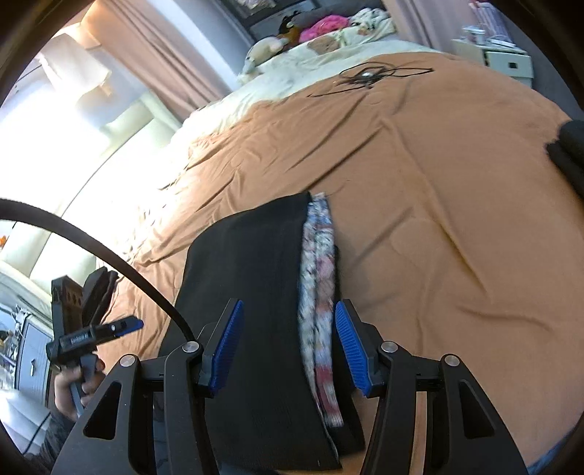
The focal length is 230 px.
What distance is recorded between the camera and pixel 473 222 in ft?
0.602

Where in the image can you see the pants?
(262, 291)

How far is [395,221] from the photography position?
231mm

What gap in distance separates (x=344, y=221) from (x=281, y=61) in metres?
1.346

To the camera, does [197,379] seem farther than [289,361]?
No

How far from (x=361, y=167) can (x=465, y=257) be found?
201 millimetres

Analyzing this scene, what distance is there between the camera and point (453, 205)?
0.207 m

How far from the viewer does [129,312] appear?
1.335ft

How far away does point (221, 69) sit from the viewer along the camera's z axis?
1188 mm

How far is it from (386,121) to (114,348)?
73.9cm

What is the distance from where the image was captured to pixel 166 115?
51.05 inches

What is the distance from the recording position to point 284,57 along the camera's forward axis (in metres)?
1.048

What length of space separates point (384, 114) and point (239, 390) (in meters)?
0.491

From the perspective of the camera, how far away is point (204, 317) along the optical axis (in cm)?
24.2

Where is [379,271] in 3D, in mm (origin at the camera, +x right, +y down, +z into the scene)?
(87, 25, 209)

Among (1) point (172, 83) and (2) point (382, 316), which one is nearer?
(2) point (382, 316)

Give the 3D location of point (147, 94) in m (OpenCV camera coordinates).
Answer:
(-1.035, -1.094, 1.146)
